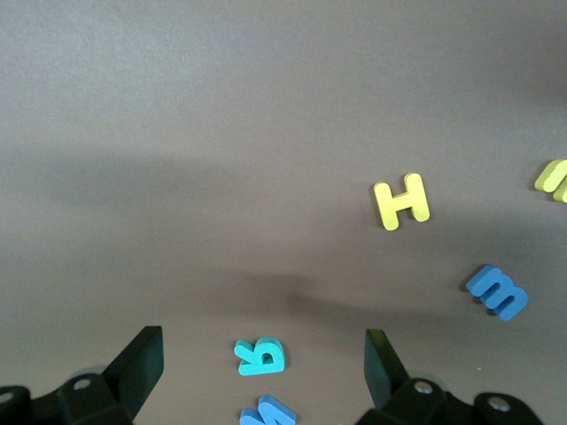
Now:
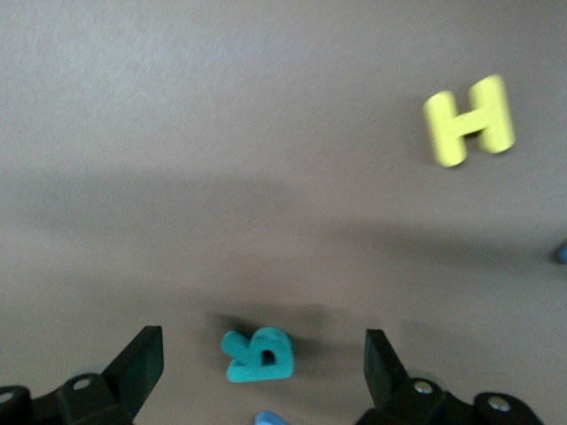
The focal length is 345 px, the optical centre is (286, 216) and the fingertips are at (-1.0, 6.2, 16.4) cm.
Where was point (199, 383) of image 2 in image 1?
[218, 376]
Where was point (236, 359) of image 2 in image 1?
[244, 359]
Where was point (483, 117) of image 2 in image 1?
[410, 199]
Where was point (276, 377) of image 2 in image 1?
[273, 371]
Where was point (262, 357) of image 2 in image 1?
[263, 358]
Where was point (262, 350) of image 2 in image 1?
[263, 353]
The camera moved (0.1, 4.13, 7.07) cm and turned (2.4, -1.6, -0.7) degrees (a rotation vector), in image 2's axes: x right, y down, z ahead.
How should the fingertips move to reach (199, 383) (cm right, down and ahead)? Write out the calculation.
Match in image 1: (218, 376)
Lens distortion: small
With the camera's turn undone = (218, 376) rotated by (-2.4, 1.6, 0.7) degrees = (225, 392)
Disparity in x = 225 - 199 = 26 px
Pixels from centre = 225 - 286 = -61 px
Depth = (focal length * move right - pixels from centre * move ahead) / disparity = (345 * 0.1 - (-61) * 7.07) / 26 = (34.5 - (-431.27)) / 26 = 465.77 / 26 = 17.9 cm
Right of the camera = (x - centre x) * depth / focal length = (199 - 286) * 17.9 / 345 = -4.5 cm
Down from the camera = (y - centre y) * depth / focal length = (383 - 216) * 17.9 / 345 = 8.7 cm
Offset = (right, down, depth) - fingertips = (-4.5, 8.7, 17.9) - (-1.0, 6.2, 16.4) = (-3.5, 2.5, 1.5) cm
Would closing now pinch that exact spot? no
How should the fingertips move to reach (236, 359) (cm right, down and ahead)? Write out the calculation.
Match in image 1: (244, 359)
Lens distortion: small, but the point shifts too little to triangulate reliably
Estimated depth ≈ 17.4 cm
Right of the camera = (x - centre x) * depth / focal length = (236 - 286) * 17.4 / 345 = -2.5 cm
Down from the camera = (y - centre y) * depth / focal length = (359 - 216) * 17.4 / 345 = 7.2 cm
Offset = (right, down, depth) - fingertips = (-2.5, 7.2, 17.4) - (-1.0, 6.2, 16.4) = (-1.5, 1.0, 1.0) cm
Would closing now pinch that exact spot? maybe
